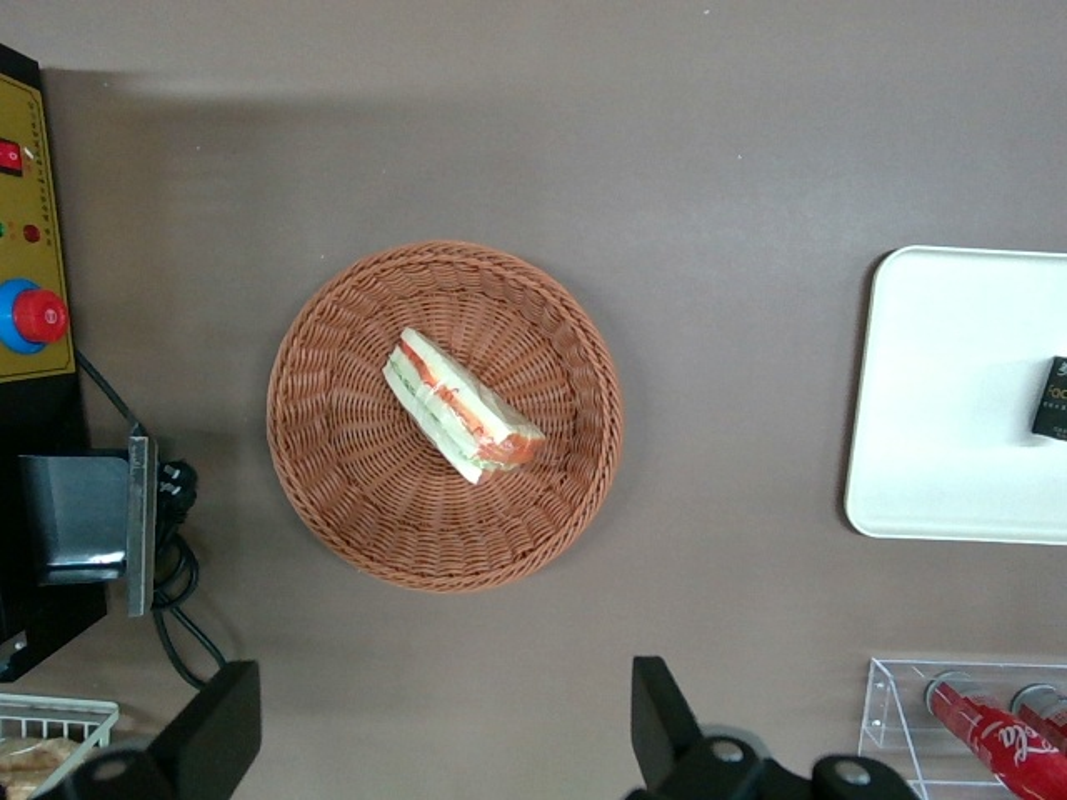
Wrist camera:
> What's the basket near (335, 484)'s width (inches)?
11.4
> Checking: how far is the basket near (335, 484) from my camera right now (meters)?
0.566
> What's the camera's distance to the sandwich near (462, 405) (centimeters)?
47.9
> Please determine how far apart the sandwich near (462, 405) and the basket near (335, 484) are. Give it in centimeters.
16.4
